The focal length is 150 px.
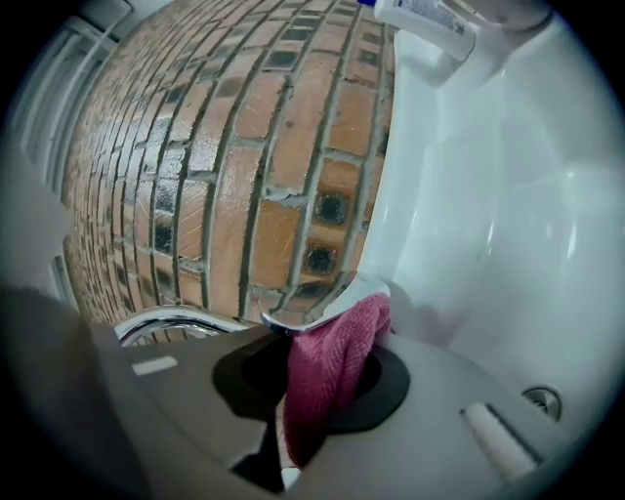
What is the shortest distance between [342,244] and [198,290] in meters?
0.223

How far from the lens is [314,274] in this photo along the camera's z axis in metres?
0.186

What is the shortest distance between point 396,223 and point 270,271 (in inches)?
6.35

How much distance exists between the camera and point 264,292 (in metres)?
0.190

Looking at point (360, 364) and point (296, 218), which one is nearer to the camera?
point (360, 364)

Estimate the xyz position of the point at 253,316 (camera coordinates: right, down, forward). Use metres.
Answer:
(-0.090, 0.102, 0.197)

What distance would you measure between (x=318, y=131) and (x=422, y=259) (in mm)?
183

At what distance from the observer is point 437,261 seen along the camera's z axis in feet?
0.358

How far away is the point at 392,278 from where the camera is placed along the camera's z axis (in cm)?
15.1

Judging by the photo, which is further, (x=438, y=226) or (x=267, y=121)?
(x=267, y=121)

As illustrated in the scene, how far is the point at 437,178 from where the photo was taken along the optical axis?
0.370ft

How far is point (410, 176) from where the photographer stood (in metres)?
0.137

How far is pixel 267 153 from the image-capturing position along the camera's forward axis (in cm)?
15.6

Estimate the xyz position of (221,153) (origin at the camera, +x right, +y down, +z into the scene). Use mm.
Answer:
(-120, -121, 153)

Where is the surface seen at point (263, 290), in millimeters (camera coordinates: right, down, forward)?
(-69, 58, 189)

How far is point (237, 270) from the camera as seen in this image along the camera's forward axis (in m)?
0.183

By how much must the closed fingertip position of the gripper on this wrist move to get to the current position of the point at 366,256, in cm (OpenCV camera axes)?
(6.9, -4.2, 6.5)

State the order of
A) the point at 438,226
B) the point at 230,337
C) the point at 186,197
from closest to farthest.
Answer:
1. the point at 230,337
2. the point at 438,226
3. the point at 186,197

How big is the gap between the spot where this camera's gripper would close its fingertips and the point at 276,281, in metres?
0.091

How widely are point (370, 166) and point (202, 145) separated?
22.4 centimetres

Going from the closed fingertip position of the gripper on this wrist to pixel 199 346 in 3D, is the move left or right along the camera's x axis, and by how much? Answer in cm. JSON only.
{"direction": "left", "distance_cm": 4.5}

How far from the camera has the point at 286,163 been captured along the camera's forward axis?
159 mm

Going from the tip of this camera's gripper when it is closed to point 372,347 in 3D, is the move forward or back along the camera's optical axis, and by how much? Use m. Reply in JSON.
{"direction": "back", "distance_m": 0.038}

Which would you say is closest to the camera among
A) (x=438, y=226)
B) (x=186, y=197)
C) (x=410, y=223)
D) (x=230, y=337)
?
(x=230, y=337)

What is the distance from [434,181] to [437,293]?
10.8 centimetres

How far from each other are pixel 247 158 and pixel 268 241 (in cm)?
10.7
